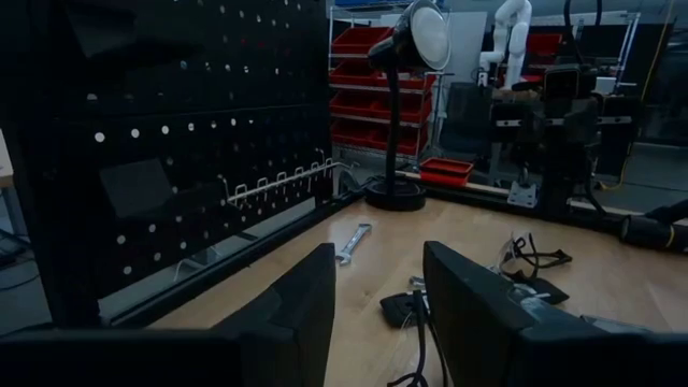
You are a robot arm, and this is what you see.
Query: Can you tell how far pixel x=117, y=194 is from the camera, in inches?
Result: Around 11.9in
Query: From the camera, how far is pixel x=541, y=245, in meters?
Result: Around 0.580m
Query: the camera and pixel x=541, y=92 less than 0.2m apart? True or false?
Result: False
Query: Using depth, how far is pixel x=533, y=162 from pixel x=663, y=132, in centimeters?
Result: Around 503.7cm
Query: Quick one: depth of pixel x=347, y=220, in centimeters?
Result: Around 63.9cm
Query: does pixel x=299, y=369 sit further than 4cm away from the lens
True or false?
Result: True
